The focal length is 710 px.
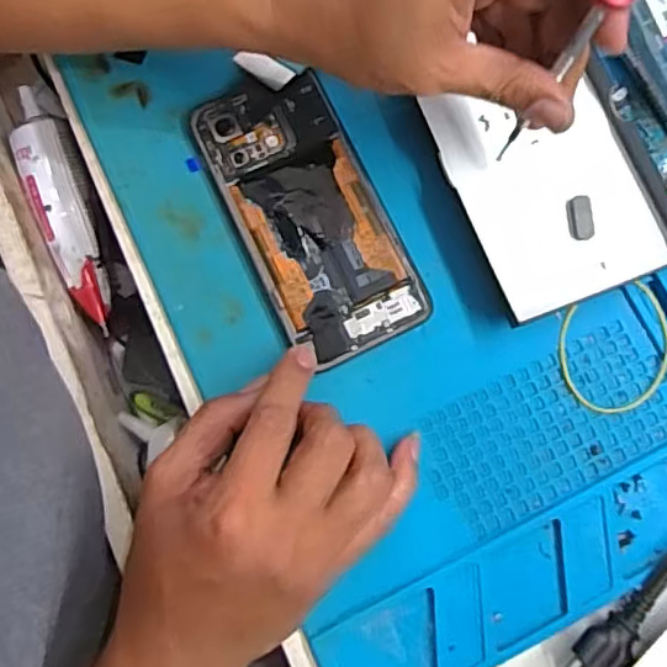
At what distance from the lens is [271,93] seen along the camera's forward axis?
386mm

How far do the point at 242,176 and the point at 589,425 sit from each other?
226 mm

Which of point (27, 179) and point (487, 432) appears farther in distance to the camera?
point (27, 179)

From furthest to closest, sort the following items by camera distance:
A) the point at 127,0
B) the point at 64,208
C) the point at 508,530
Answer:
1. the point at 64,208
2. the point at 508,530
3. the point at 127,0

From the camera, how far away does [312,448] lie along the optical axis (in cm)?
32.5

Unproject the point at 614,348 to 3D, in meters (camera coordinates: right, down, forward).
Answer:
(0.149, 0.006, 0.384)

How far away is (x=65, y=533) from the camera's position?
0.37 meters

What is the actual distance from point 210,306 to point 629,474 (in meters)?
0.23

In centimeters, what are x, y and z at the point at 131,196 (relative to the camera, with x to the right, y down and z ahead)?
(-11.2, -7.7, 39.0)

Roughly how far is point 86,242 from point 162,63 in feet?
0.39

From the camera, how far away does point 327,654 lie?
0.37m

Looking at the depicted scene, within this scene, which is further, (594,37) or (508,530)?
(508,530)

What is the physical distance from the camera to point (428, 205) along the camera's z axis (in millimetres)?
384

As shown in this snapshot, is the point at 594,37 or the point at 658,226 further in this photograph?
the point at 658,226

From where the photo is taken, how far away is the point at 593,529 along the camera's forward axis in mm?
375

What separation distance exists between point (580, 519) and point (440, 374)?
9.8 centimetres

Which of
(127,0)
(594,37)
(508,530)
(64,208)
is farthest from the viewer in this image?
(64,208)

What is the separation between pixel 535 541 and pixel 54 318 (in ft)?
0.94

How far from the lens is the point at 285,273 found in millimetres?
379

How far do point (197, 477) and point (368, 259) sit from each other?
0.14 meters

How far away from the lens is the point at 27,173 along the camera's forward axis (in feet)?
1.43

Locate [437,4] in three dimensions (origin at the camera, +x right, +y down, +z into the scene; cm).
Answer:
(4.1, -13.1, 26.8)

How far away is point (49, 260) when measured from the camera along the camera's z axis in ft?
1.44
